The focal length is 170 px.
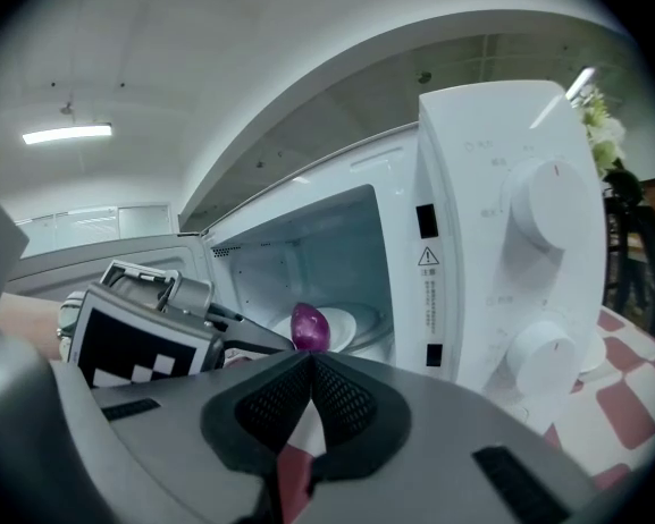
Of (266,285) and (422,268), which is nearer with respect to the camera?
(422,268)

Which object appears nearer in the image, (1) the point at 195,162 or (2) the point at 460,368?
(2) the point at 460,368

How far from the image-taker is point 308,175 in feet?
0.47

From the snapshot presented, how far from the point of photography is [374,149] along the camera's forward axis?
11.4 centimetres

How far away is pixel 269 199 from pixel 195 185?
9.068 ft

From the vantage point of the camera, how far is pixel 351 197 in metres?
0.14

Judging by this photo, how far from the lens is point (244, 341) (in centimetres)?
11.6

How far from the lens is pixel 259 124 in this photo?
121.6cm

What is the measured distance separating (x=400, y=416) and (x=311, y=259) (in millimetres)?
436

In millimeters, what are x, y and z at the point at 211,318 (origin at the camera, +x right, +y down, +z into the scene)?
(-91, 44, 114)

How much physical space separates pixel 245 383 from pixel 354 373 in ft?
0.17

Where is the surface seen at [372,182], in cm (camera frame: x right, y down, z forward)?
(3.4, -5.9, 12.0)

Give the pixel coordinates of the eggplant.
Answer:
[310, 326]

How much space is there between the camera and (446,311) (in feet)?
0.34

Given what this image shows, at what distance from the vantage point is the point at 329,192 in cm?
13.8

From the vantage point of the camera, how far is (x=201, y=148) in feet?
5.66

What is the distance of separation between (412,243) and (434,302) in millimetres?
44

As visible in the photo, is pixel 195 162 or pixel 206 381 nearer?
pixel 206 381
